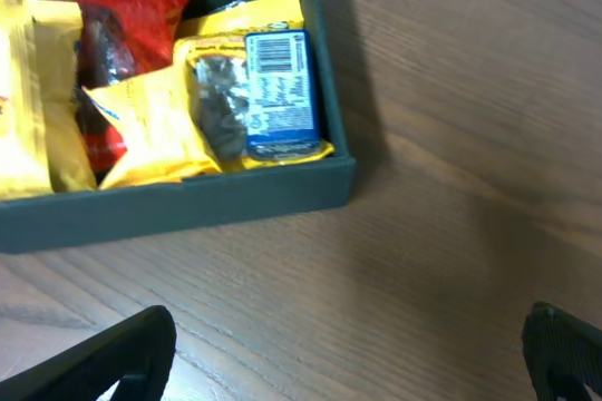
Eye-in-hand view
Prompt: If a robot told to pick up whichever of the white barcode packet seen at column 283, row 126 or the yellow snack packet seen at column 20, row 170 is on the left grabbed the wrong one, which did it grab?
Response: The white barcode packet.

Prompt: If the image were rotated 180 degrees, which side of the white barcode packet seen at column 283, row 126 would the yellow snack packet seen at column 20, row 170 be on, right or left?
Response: Right.

